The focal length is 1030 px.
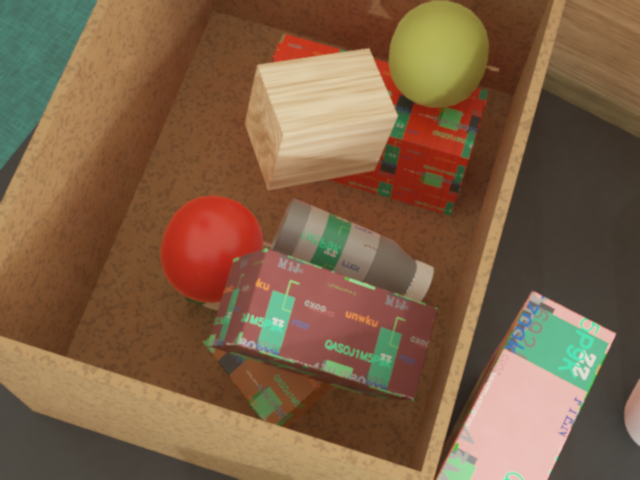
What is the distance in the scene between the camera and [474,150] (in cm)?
89.5

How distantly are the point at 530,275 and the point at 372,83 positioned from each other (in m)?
0.24

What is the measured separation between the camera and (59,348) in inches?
31.63

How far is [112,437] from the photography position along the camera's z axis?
80.3 cm

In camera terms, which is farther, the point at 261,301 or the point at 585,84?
the point at 585,84

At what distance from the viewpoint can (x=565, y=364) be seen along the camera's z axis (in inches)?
24.17

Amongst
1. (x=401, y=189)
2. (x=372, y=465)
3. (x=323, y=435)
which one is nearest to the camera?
(x=372, y=465)

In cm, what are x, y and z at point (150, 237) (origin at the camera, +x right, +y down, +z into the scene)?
(-14.2, -0.2, 86.2)

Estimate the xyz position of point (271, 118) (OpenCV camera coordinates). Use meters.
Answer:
(-0.033, -0.084, 0.707)

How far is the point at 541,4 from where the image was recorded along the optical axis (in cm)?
79.0

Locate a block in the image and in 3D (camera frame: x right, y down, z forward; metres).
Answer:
[318,118], at (-0.001, -0.083, 0.701)

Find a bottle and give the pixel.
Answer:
[350,250]

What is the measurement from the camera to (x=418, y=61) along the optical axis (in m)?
0.74

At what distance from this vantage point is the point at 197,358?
824 mm

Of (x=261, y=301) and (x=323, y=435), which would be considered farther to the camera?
(x=323, y=435)

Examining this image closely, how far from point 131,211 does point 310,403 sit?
24.3cm

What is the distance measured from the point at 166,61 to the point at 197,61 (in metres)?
0.07

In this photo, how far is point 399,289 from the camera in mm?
777

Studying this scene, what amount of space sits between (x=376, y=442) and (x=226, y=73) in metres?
0.35
